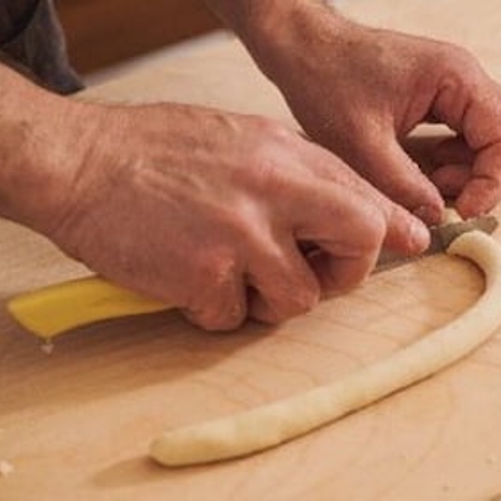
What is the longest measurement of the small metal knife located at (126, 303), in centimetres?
19.5
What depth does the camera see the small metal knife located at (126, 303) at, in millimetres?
691
